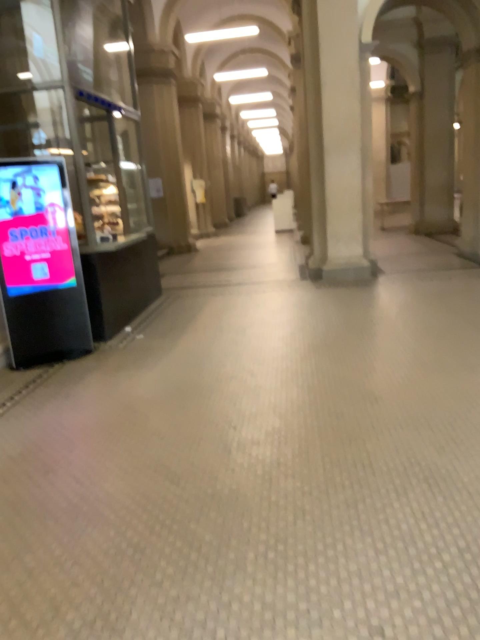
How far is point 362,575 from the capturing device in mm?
1985

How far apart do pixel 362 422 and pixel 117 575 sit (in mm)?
1696

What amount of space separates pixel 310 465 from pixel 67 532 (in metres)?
1.22

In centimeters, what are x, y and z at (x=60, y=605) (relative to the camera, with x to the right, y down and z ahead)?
(-66, 105, 196)

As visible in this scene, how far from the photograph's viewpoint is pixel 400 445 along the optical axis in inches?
115

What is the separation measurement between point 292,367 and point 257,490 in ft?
5.72

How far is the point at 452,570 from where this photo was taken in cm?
198

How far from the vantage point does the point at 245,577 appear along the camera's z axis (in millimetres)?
2025

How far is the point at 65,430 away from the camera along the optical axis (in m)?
3.48

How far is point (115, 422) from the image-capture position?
3.53 meters

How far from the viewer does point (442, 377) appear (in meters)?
3.85

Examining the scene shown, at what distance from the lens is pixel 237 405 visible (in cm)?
365

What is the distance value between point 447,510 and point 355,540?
47 cm

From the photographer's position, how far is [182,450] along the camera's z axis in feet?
10.1

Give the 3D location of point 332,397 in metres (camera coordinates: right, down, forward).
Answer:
(0.62, 0.54, 3.62)

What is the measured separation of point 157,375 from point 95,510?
1.87m

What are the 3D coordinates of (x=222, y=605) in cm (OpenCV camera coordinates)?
(-7, 102, 190)
